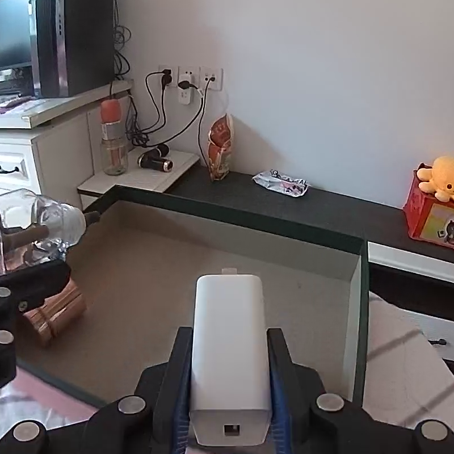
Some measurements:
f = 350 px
The bottle @ column 115, row 160 is how far from the camera? (in cm) 113.4 centimetres.
Does the white charger @ column 228, row 383 surpass 1 centimetre in width? Yep.
need distance the bottle @ column 115, row 160 to the white charger @ column 228, row 383
(in cm) 116.4 centimetres.
How far does the white charger @ column 228, row 383 lie from the point of view of this shot? (in cm) 9.1 centimetres.
